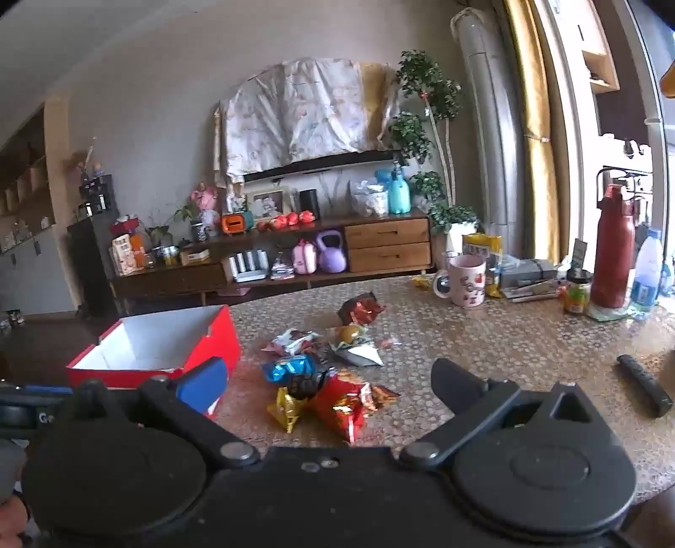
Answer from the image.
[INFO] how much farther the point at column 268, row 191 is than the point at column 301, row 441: 178.9 centimetres.
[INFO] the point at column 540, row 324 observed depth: 47.2 centimetres.
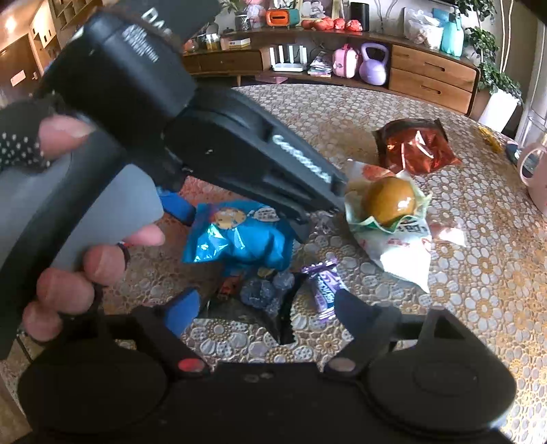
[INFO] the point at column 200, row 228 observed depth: 18.7 centimetres.
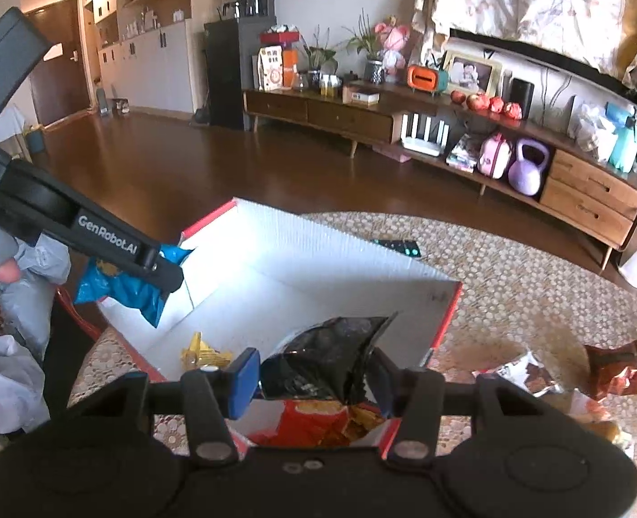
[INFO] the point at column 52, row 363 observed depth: 66.1 centimetres.
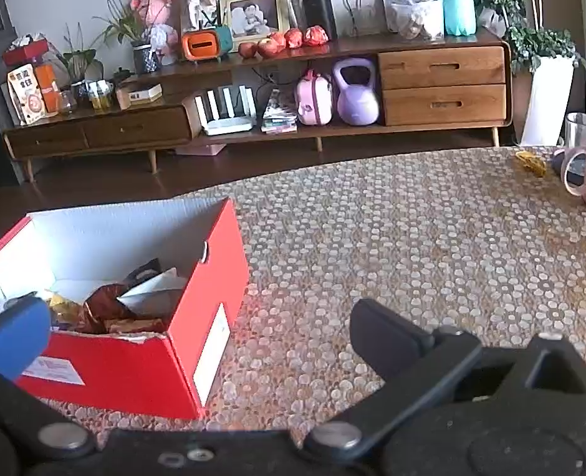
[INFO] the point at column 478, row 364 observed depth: 8.7 centimetres.
